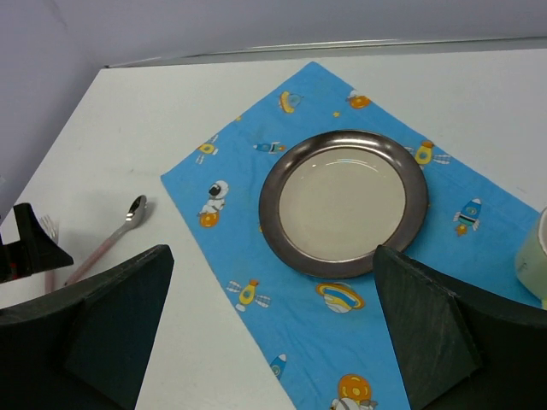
Q: Hey, is the white mug at [531, 262] within 14cm of your fingertips right now?
[1] No
[2] Yes
A: [1] No
Q: Given the gripper's current pointing direction, how far ahead of the fingertips is the plate at [344, 194]?
[1] 13.7cm
[2] 23.6cm
[3] 40.4cm
[4] 69.3cm
A: [2] 23.6cm
Q: On which side, left or right, of the fingers is the plate at [344, 194]?
[1] left
[2] right
A: [2] right
Q: Whether the cloth at [320, 330] is to the gripper's right.
[1] Yes
[2] No
A: [1] Yes
Q: How far forward, along the gripper's axis, is the cloth at [320, 330] from the tips of the jaws?
[1] 6.8cm
[2] 9.6cm
[3] 13.6cm
A: [1] 6.8cm
